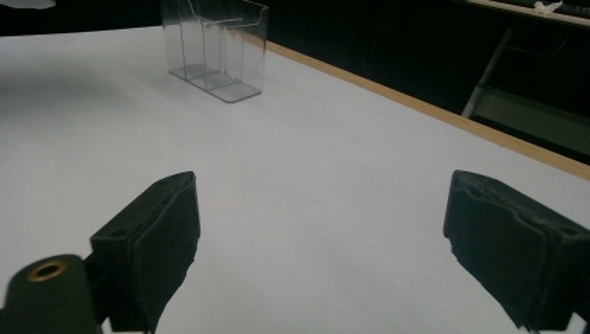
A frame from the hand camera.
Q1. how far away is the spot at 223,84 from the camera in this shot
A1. Close to 347 mm.

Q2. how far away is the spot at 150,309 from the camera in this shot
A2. Close to 66 mm.

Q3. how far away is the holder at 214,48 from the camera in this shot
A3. Close to 329 mm.

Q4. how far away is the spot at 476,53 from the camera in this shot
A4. Close to 1464 mm.

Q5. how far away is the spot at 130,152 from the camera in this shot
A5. Close to 260 mm.

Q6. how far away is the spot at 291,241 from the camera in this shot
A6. Close to 206 mm.

